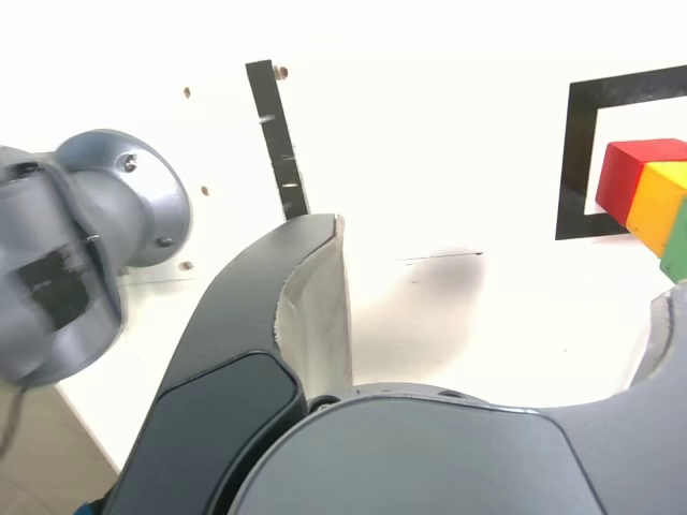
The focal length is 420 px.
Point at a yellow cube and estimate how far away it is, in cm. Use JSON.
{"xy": [661, 188], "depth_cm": 21.3}
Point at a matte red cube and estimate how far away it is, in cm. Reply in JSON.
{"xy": [626, 158], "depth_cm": 24.1}
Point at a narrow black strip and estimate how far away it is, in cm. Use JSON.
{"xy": [261, 72], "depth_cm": 25.7}
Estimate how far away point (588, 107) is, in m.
0.25
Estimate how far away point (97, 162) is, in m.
0.27
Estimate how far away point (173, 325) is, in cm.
37.1
